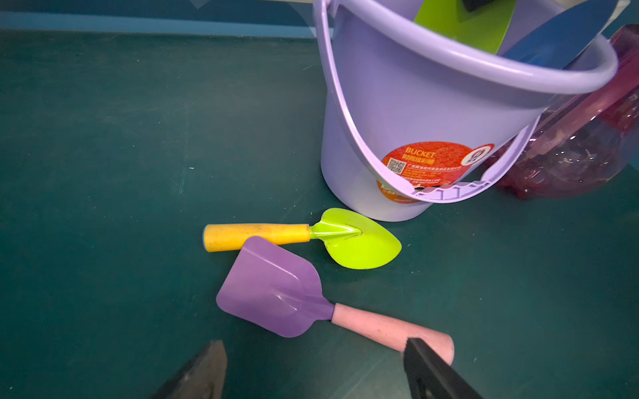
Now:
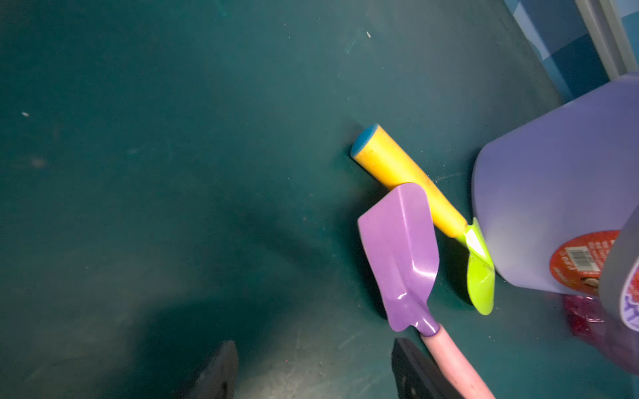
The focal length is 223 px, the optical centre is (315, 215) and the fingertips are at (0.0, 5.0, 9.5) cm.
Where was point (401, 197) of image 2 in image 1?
[248, 250]
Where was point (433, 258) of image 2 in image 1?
[304, 264]
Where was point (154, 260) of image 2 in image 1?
out of view
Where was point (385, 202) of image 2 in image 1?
[237, 262]
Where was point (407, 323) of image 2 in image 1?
[310, 321]
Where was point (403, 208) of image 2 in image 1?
[256, 254]
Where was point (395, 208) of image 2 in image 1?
[250, 258]
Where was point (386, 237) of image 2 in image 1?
[256, 281]
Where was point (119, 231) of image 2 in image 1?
out of view
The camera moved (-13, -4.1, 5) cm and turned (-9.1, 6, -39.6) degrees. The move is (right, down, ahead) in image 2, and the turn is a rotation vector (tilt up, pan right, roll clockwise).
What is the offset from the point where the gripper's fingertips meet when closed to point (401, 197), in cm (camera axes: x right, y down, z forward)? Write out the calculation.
Same point in image 1: (248, 250)
Lens distortion: small
With the camera's turn undone = (248, 250) rotated by (9.1, -6, 39.6) degrees = (228, 157)
Shift in x = 228 - 401 = -173 px
Pixels from centre = 228 - 315 = -87 px
Depth = (focal length × move right - pixels from centre × move ahead) / shift = (223 × (-13) - (-87) × 5) / (-173) = (-2899 - (-435)) / (-173) = -2464 / (-173) = 14.2 cm
Right of the camera = (x - centre x) × depth / focal length = (401 - 315) × 14.2 / 223 = 5.5 cm
Down from the camera = (y - centre y) × depth / focal length = (197 - 215) × 14.2 / 223 = -1.1 cm
Offset = (right, down, depth) - fingertips = (5.5, -1.1, 14.2) - (0.0, 5.0, 9.5) = (5.5, -6.1, 4.7) cm
Between the fingers? no
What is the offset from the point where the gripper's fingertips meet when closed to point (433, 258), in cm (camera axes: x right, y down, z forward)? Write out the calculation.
Same point in image 1: (304, 264)
Lens distortion: small
With the camera's turn undone = (304, 264) rotated by (9.1, -6, 39.6) degrees = (265, 205)
Shift in x = 265 - 433 = -168 px
Pixels from centre = 265 - 315 = -50 px
Depth = (focal length × move right - pixels from centre × move ahead) / shift = (223 × (-13) - (-50) × 5) / (-168) = (-2899 - (-250)) / (-168) = -2649 / (-168) = 15.8 cm
Right of the camera ≈ 8.4 cm
Down from the camera ≈ 2.8 cm
Offset = (right, down, depth) - fingertips = (8.4, 2.8, 15.8) - (0.0, 5.0, 9.5) = (8.4, -2.2, 6.3) cm
Between the fingers? no
